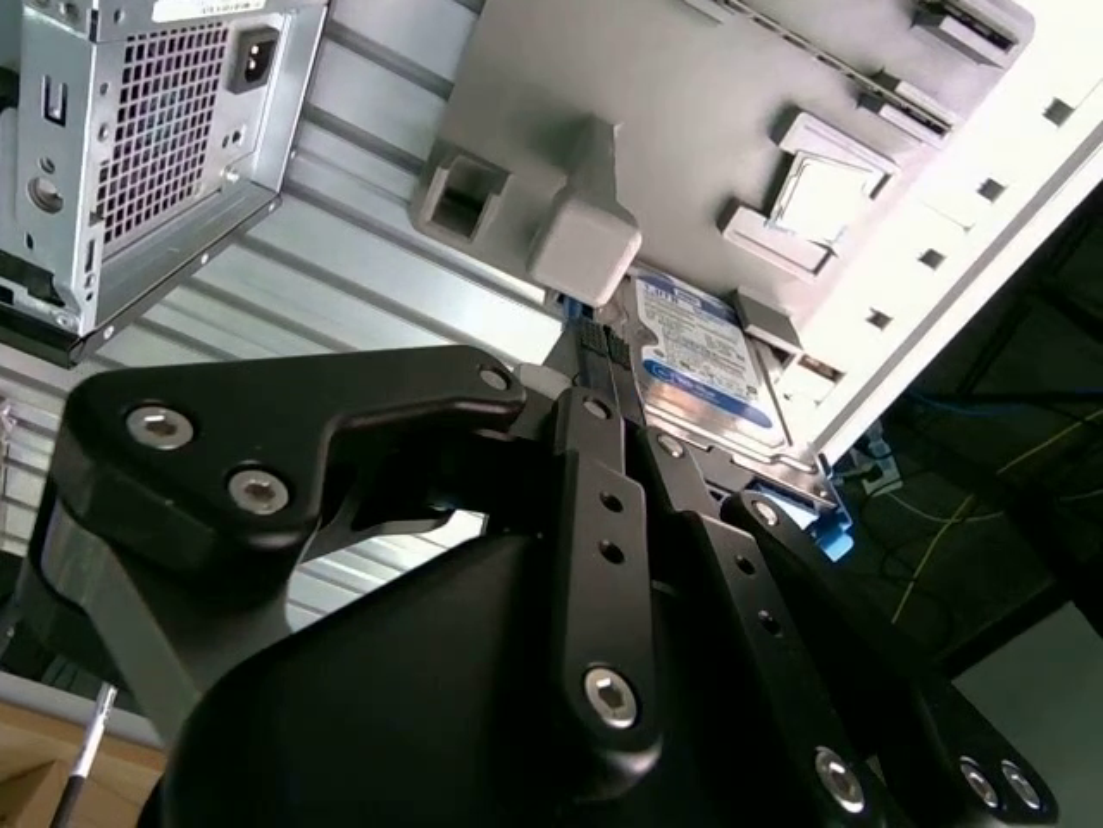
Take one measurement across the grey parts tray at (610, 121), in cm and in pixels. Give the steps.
Actual size ≈ 23.9 cm
Edge pixels: (429, 158), (931, 158)
Size in the image = 931 - 429 = 502 px
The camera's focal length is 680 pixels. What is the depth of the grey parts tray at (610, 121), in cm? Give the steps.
Distance from the camera = focal length · actual size / size in the image = 680 · 23.9 / 502 = 32.4 cm
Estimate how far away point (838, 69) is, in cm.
29.1
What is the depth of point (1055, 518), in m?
1.419
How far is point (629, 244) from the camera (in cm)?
20.8
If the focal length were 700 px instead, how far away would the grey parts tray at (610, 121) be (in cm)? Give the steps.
Distance from the camera = focal length · actual size / size in the image = 700 · 23.9 / 502 = 33.3 cm
